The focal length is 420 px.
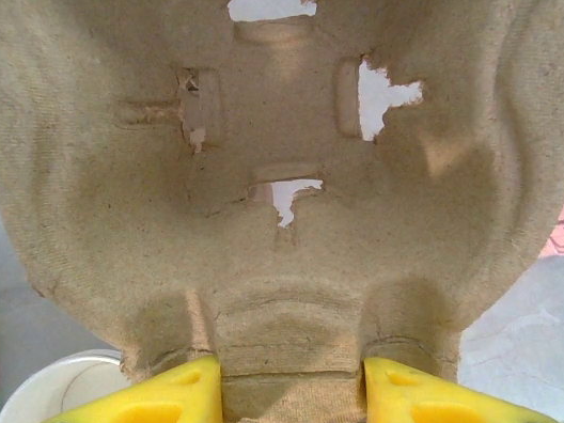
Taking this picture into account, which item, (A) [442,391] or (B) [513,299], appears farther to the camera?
(B) [513,299]

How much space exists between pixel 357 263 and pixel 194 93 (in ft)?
0.15

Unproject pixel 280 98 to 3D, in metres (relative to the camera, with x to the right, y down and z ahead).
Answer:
(0.000, -0.023, 0.087)

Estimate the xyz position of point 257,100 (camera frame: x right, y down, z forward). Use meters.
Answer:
(-0.005, -0.023, 0.087)

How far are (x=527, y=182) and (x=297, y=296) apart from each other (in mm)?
44

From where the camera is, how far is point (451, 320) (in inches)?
3.12

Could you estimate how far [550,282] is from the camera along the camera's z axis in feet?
1.72

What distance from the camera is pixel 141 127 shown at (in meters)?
0.08

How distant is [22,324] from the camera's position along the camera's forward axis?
1.170 ft

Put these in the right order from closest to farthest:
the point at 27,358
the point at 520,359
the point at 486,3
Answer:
the point at 486,3 < the point at 27,358 < the point at 520,359

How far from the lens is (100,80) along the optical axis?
74 mm

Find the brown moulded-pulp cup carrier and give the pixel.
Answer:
[278,177]

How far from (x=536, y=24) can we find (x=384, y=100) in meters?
0.47

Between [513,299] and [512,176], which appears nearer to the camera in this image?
[512,176]

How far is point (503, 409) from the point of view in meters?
0.07

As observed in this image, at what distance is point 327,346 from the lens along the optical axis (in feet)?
0.25

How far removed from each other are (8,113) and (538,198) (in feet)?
0.29

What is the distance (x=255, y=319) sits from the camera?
0.08 metres
